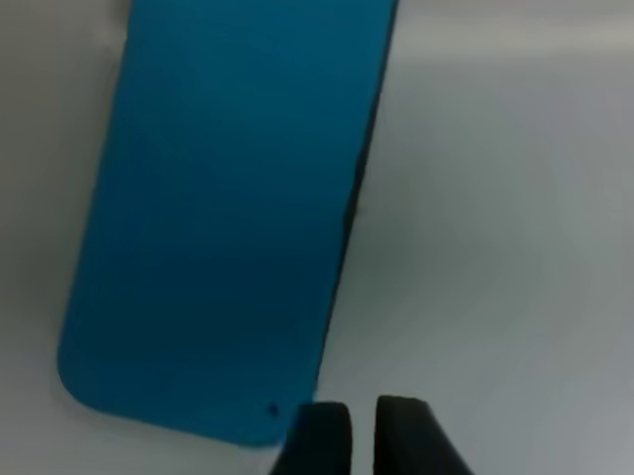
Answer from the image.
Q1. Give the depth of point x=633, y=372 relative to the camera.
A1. Roughly 18.4 centimetres

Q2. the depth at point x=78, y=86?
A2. Roughly 19.0 centimetres

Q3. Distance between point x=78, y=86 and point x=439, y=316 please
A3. Roughly 8.8 centimetres

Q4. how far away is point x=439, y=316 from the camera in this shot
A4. Roughly 18.6 centimetres

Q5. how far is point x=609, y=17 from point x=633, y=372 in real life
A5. Roughly 7.2 centimetres

